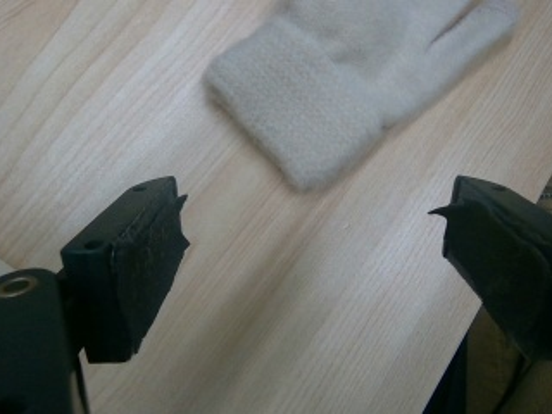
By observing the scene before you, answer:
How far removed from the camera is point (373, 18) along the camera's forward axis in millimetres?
179

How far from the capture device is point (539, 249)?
70mm

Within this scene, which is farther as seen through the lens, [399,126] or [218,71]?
[399,126]

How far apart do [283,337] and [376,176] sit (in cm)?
8.8

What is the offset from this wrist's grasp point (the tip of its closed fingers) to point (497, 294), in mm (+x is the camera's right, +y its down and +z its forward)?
(42, 24, -25)

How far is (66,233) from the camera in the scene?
0.532ft

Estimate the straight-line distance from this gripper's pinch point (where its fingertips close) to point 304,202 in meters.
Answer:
0.069

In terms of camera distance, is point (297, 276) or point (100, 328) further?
point (297, 276)

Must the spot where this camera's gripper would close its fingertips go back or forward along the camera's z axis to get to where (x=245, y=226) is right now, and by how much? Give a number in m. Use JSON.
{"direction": "forward", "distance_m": 0.064}

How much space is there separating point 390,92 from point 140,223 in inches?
5.77

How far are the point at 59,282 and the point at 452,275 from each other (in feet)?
0.541

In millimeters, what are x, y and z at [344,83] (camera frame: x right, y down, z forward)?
(32, -58, 175)

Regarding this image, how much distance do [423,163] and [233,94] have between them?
3.93 inches

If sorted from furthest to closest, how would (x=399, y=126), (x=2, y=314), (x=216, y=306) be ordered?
1. (x=399, y=126)
2. (x=216, y=306)
3. (x=2, y=314)

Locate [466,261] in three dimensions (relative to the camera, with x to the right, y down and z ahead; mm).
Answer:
(49, 14, 95)

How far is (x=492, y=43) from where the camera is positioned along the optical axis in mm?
199

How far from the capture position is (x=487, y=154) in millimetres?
193

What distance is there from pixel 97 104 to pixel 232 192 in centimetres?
7.5

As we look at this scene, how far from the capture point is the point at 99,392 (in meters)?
0.150

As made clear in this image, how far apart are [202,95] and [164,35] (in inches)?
1.49

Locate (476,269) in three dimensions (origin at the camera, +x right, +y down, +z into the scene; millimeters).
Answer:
(50, 16, 90)

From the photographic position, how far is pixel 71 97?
0.578 ft

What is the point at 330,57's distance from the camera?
6.82 inches

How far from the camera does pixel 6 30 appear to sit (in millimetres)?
180

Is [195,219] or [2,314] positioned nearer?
[2,314]

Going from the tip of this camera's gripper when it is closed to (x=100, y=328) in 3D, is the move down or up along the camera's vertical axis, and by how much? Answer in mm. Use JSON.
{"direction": "down", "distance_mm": 29}

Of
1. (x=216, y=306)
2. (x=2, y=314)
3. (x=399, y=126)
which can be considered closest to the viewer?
(x=2, y=314)
